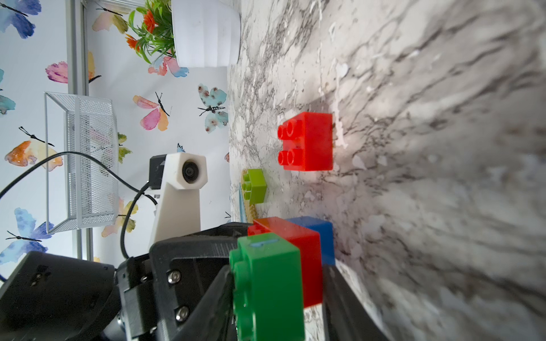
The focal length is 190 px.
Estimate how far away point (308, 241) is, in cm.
9.1
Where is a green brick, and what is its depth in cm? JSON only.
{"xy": [254, 186], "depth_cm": 23.5}
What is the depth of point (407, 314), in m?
0.07
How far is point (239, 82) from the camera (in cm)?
39.7
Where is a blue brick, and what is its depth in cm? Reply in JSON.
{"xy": [327, 247], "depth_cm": 11.3}
